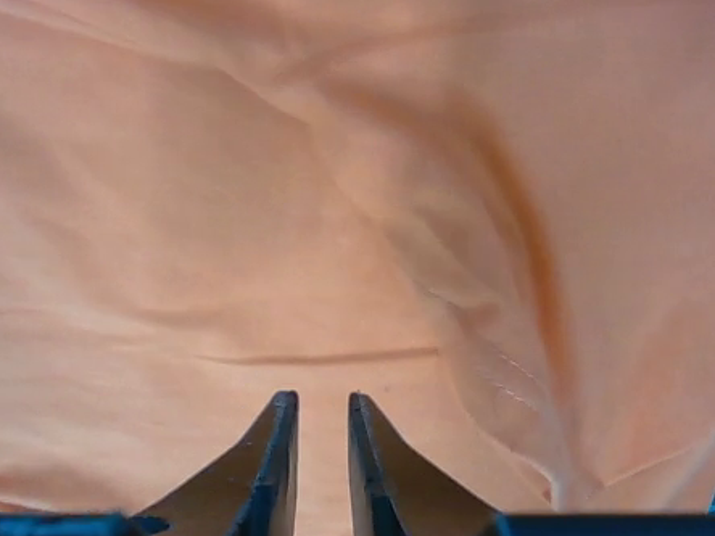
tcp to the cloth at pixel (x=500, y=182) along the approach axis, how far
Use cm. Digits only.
5.3
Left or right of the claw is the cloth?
right
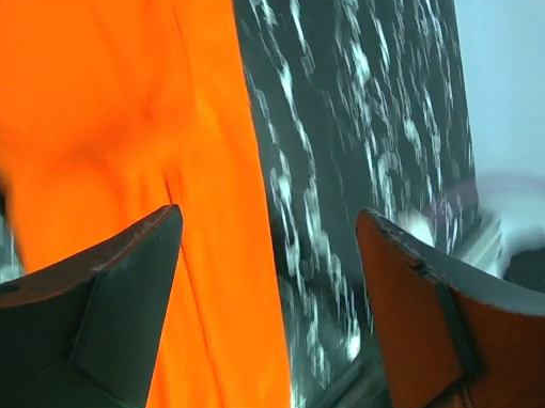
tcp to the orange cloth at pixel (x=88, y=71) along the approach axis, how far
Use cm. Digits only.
15.1
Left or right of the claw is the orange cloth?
left
